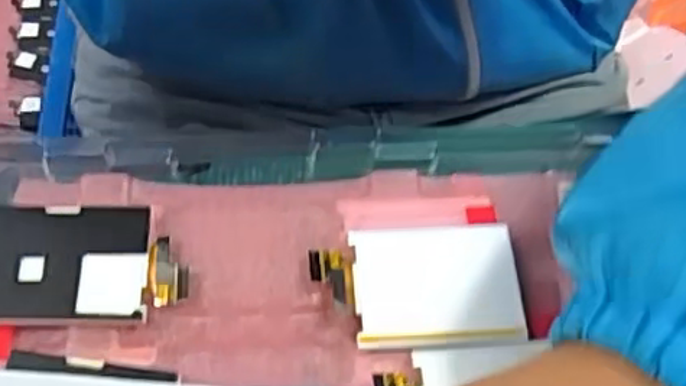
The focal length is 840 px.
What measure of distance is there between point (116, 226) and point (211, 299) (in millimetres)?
36

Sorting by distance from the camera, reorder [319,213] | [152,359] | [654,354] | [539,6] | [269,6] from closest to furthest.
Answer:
1. [654,354]
2. [152,359]
3. [319,213]
4. [269,6]
5. [539,6]

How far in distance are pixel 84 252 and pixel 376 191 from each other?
0.295 ft

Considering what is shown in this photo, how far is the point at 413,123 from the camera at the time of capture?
19.18 inches

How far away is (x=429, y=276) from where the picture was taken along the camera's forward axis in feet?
0.796

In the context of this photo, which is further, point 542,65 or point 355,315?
point 542,65

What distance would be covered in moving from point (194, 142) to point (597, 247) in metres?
0.334

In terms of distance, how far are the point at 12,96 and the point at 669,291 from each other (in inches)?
30.09

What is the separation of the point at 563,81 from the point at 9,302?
386mm

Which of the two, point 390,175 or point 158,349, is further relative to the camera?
point 390,175

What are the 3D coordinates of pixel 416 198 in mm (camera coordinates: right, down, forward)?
(23, 2, 262)

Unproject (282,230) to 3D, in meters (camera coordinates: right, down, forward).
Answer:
(-0.018, 0.011, 0.252)

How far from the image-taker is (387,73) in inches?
17.71

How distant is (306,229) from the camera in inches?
10.00

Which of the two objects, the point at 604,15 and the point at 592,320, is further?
the point at 604,15

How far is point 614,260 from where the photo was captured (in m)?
0.191

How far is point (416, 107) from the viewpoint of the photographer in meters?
0.485

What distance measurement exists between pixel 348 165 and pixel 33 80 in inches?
18.74

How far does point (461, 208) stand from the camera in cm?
26.0

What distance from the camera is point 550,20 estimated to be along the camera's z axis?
0.494 metres

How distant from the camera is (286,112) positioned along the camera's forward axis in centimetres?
49.6

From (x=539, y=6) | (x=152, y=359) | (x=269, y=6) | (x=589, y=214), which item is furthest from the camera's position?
(x=539, y=6)

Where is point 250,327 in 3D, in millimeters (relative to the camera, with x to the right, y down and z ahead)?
(-27, 39, 241)
